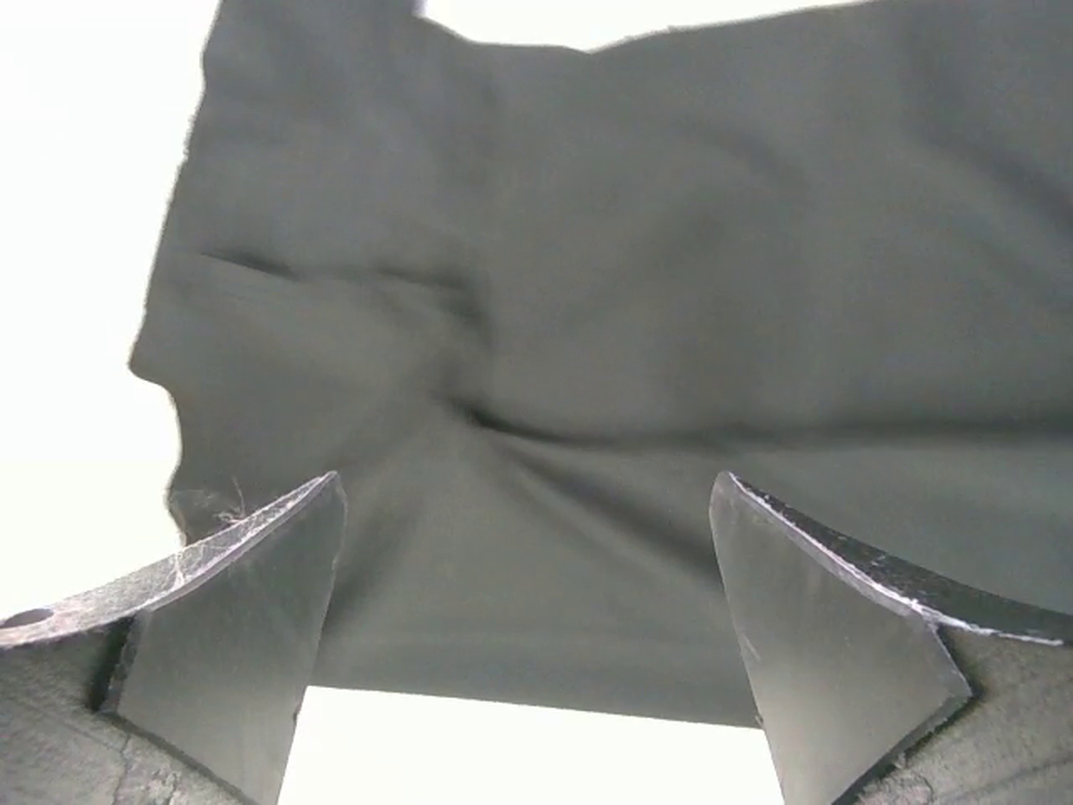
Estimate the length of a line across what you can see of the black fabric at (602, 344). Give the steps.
Physical size ≈ 27.4 cm
Endpoints: (602, 51), (602, 710)
Apparent size = 710 − 51 = 659 px
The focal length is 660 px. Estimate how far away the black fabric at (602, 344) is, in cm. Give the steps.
Depth = focal length × physical size / apparent size = 660 × 27.4 / 659 = 27.4 cm
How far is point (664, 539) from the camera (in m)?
0.27
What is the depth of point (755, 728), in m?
0.26
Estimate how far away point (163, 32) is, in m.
0.33
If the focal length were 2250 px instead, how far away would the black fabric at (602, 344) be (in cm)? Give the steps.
Depth = focal length × physical size / apparent size = 2250 × 27.4 / 659 = 93.6 cm
